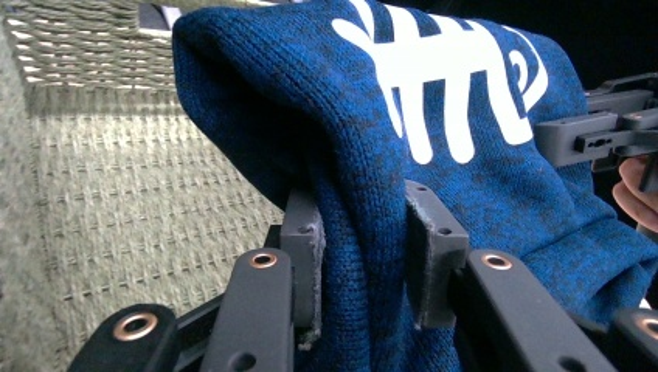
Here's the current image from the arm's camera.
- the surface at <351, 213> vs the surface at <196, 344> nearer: the surface at <196, 344>
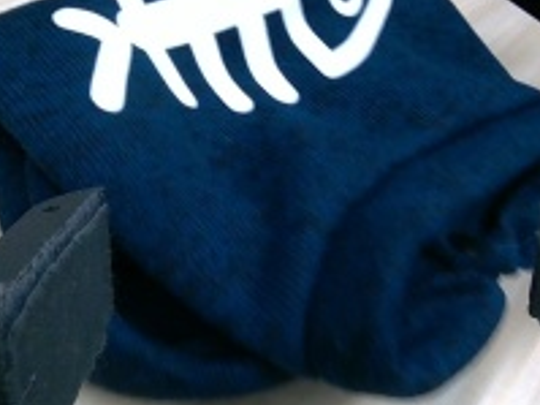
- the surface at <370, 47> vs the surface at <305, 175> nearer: the surface at <305, 175>
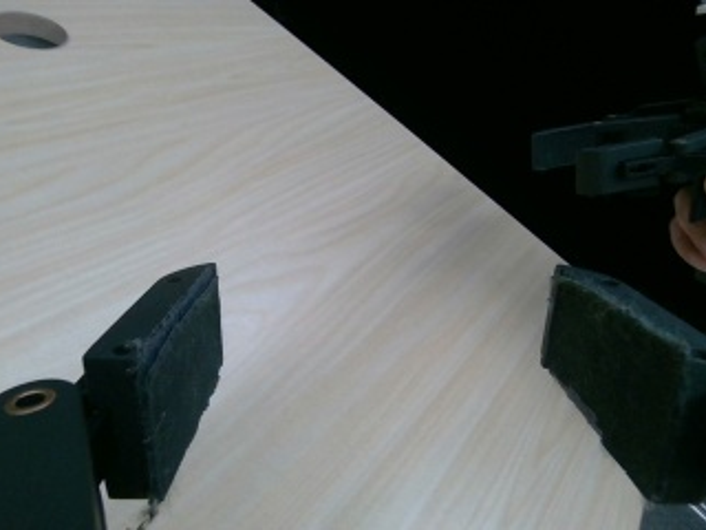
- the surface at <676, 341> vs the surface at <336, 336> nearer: the surface at <676, 341>
